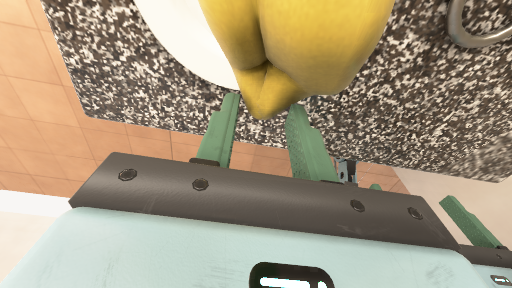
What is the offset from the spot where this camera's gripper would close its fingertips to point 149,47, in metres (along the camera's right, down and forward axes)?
(-0.147, -0.103, 0.115)

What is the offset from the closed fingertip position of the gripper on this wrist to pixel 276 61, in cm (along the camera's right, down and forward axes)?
(0.6, -2.2, -3.7)

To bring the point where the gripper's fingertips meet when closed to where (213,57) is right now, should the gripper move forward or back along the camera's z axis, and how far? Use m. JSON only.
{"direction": "forward", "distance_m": 0.106}

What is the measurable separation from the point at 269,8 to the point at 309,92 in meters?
0.063

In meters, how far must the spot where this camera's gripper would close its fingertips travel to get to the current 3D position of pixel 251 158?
1.464

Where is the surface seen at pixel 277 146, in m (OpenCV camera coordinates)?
(0.039, 0.005, 0.367)

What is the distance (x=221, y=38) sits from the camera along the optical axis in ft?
0.321

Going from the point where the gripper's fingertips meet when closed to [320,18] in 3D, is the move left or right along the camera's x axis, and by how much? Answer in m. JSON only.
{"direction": "right", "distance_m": 0.019}

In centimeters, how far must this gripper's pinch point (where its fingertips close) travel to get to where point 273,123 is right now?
18.6

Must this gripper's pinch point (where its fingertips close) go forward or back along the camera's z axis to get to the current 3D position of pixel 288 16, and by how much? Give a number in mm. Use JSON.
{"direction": "back", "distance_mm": 70}

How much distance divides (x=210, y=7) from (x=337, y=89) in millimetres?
81

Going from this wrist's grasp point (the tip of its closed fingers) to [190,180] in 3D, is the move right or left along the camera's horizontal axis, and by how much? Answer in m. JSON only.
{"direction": "left", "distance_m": 0.025}

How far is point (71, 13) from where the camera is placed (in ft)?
0.797

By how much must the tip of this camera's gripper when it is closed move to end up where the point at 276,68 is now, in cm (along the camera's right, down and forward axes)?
(0.8, -2.3, -2.2)

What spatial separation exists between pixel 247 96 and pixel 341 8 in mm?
78

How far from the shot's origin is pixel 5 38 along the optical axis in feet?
3.580

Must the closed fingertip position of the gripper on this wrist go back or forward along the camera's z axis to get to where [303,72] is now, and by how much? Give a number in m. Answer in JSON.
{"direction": "back", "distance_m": 0.044}

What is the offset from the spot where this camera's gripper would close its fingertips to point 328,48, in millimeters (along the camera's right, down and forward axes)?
(25, -15, -66)

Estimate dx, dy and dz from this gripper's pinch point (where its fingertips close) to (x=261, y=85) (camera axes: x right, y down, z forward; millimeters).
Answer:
(-2, -14, -17)

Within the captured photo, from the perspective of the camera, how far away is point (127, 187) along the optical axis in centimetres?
5.5
